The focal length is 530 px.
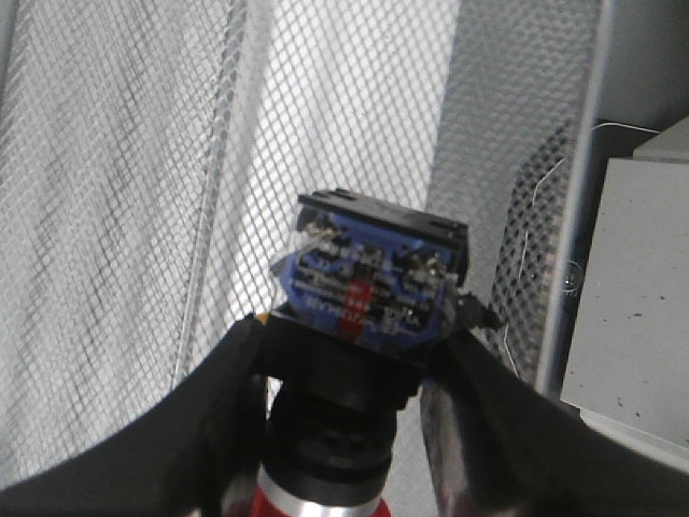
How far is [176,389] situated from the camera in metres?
0.087

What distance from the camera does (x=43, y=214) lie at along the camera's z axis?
25.8 centimetres

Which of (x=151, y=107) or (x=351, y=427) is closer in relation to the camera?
(x=351, y=427)

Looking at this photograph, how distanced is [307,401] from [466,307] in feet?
0.129

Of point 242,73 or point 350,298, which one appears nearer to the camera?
point 350,298

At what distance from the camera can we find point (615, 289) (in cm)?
76.4

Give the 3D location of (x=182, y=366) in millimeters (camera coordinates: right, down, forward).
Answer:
(-82, 67, 268)

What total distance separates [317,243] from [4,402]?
24.1 cm

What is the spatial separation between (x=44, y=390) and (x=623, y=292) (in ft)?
2.372

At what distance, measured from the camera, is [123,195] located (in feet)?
0.845

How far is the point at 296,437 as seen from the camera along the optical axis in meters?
0.107

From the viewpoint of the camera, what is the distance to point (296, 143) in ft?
0.849

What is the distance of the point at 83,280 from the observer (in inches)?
10.16

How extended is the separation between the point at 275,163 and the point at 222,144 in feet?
0.090

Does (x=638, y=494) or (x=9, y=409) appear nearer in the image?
(x=638, y=494)

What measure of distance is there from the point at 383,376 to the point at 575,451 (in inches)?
1.72

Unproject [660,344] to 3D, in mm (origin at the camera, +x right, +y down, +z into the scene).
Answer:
(397, 138, 671)

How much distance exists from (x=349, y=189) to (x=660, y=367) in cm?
59.7

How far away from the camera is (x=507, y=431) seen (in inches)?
2.85

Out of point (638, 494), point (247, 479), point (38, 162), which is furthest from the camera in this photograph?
point (38, 162)

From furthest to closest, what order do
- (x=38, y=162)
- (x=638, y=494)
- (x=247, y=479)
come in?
(x=38, y=162), (x=247, y=479), (x=638, y=494)

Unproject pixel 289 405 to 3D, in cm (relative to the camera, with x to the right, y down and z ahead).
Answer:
(-1.2, 3.6, 11.2)

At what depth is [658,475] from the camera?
0.208 feet
